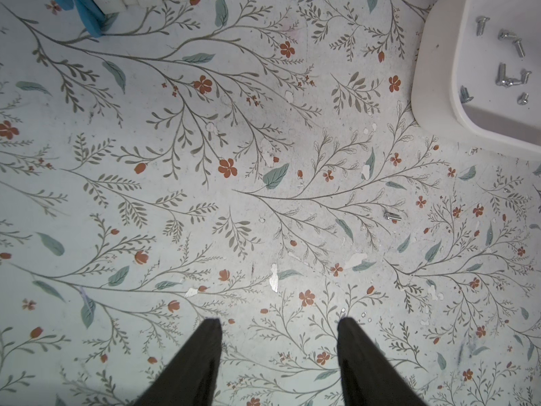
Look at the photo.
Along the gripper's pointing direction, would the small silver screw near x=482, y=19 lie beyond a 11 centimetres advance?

yes

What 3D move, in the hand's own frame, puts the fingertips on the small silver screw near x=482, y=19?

right: 23 centimetres; up: 14 centimetres; forward: 25 centimetres

